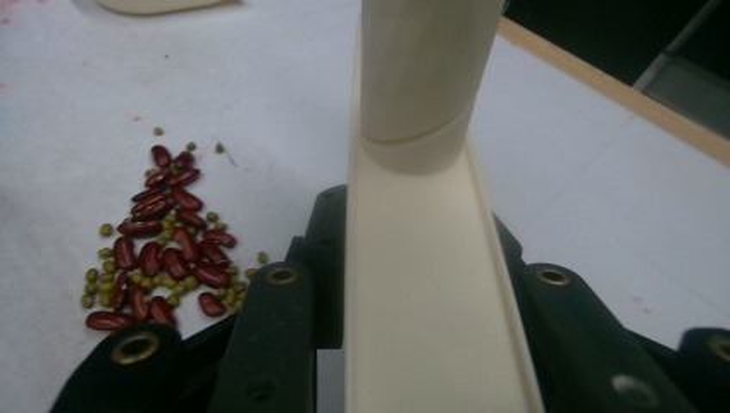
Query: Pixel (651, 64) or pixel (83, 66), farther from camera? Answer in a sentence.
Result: That would be pixel (651, 64).
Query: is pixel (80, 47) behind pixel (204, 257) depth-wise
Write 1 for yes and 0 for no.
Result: 1
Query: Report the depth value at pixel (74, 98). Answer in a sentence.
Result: The depth is 20.0 cm.
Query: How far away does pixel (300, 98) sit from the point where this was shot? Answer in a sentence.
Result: I'd say 23.6 cm.
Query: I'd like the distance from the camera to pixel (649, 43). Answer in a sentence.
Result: It's about 130.4 cm away.
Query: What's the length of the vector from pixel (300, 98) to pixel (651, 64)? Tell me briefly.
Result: Looks like 155.9 cm.
